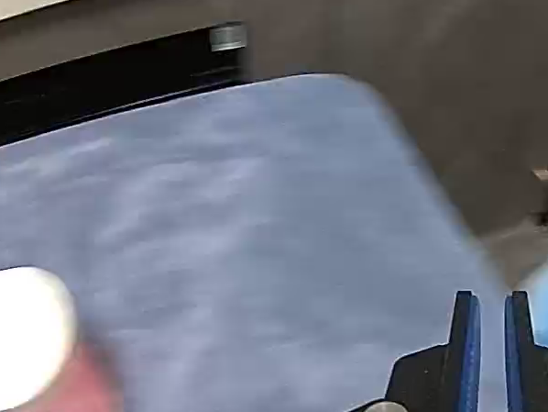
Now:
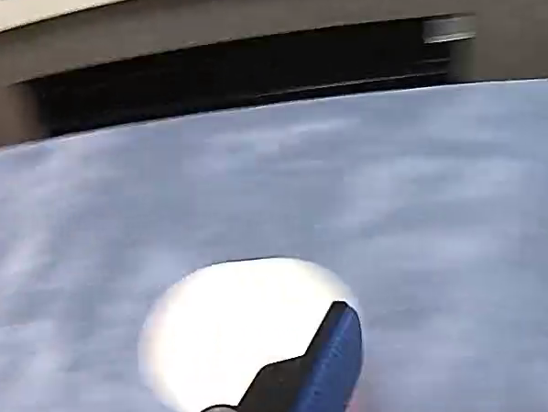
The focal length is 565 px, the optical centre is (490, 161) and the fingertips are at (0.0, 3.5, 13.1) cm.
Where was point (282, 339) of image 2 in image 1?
[45, 348]
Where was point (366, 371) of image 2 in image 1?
[126, 369]
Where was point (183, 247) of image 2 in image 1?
out of view
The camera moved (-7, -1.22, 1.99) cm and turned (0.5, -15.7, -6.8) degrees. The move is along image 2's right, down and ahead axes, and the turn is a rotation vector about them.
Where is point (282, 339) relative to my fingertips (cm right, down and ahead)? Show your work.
Same point in image 1: (45, 348)
Lens distortion: too large to triangulate
Depth by eye: about 18.8 cm
Right of the camera: about -7.6 cm
Down from the camera: about 6.5 cm
From the fingertips = (right, down, depth) - fingertips = (-7.6, 6.5, 18.8) - (0.0, 3.5, 13.1) = (-7.6, 3.0, 5.7) cm
Between the fingers? no
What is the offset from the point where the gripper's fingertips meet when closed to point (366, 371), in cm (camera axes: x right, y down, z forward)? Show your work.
Same point in image 1: (126, 369)
Lens distortion: too large to triangulate
Depth by eye: about 26.5 cm
Right of the camera: about -6.3 cm
Down from the camera: about 10.5 cm
From the fingertips = (right, down, depth) - fingertips = (-6.3, 10.5, 26.5) - (0.0, 3.5, 13.1) = (-6.3, 7.0, 13.4) cm
Between the fingers? no
